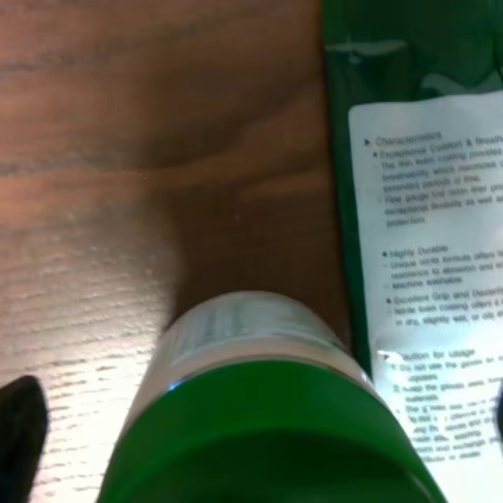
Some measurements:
Answer: to be horizontally centred in the photo, the packet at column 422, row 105 moves left.
The green-lidded jar is the target; the vertical direction the packet needs to travel in the image is down.
The horizontal direction the packet must move in the image to reach the green-lidded jar is left.
toward the green-lidded jar, the camera-relative depth direction for the packet: closer
